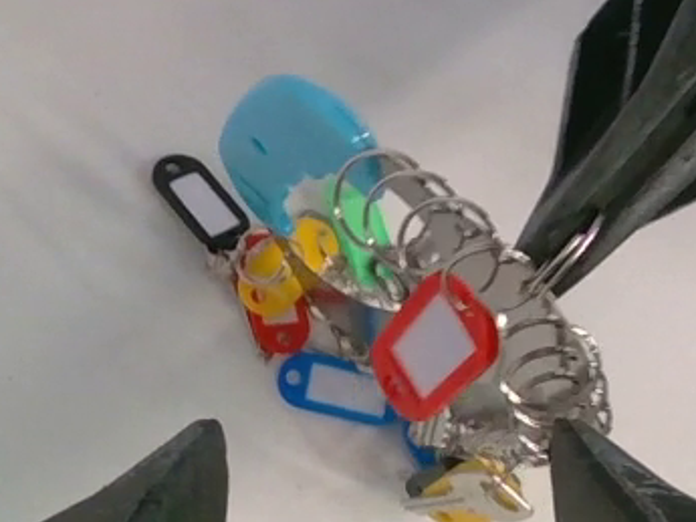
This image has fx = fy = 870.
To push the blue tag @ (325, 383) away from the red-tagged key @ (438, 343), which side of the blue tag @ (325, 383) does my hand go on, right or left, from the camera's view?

Right

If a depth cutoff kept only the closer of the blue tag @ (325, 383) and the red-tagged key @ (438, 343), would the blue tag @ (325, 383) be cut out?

Yes

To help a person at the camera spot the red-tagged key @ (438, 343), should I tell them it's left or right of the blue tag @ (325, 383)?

Right

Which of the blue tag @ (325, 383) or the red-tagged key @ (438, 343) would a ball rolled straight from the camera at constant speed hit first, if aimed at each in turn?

The red-tagged key

